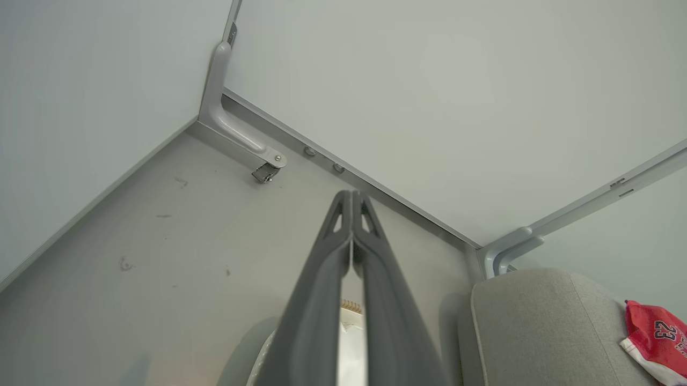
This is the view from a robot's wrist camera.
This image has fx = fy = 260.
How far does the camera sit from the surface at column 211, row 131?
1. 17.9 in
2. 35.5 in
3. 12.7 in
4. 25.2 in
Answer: 4
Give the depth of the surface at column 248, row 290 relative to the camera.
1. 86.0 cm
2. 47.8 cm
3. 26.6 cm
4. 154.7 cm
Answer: 2
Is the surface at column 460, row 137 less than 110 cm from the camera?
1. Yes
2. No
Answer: 1
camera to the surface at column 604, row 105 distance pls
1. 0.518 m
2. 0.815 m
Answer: 1
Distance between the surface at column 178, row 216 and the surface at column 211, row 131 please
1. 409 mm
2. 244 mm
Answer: 2
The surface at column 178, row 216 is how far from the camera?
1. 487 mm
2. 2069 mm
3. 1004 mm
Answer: 1
